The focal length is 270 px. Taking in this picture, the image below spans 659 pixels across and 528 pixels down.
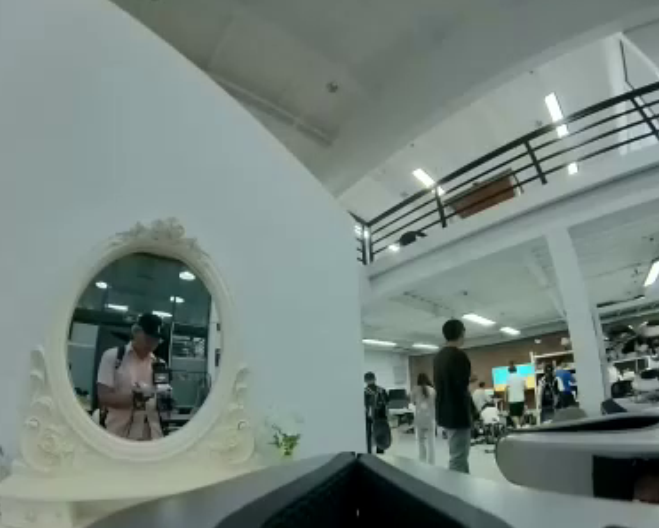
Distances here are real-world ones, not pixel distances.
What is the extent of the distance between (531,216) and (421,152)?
3.140m

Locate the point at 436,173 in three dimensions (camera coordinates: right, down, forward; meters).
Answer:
(2.109, -1.899, 5.205)

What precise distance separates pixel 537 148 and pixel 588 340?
2292 millimetres

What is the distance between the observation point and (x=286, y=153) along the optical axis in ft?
4.556

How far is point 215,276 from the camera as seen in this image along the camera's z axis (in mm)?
857

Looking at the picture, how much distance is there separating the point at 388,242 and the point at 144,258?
382.8 cm

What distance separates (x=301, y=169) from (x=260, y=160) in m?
0.244

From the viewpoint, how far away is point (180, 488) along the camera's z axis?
19.53 inches

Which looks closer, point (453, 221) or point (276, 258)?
point (276, 258)

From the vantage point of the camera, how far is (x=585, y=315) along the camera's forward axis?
1.625 metres

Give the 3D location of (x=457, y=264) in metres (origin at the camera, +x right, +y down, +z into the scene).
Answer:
(1.484, -0.038, 2.939)

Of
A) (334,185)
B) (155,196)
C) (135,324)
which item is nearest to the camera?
(135,324)

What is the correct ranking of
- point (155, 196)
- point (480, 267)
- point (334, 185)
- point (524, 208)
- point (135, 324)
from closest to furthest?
point (135, 324) < point (155, 196) < point (524, 208) < point (480, 267) < point (334, 185)

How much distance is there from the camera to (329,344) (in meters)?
1.114

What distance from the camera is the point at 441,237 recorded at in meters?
3.117

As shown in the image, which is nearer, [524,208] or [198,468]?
[198,468]

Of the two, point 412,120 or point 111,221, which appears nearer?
point 111,221

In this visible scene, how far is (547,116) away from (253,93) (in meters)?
5.124

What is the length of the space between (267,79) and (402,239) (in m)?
3.480

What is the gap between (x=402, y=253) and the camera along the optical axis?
3585 millimetres

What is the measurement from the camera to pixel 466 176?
3670mm

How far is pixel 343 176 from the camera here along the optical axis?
18.007 feet

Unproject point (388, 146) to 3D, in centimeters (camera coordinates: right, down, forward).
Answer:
(102.4, -216.0, 476.5)
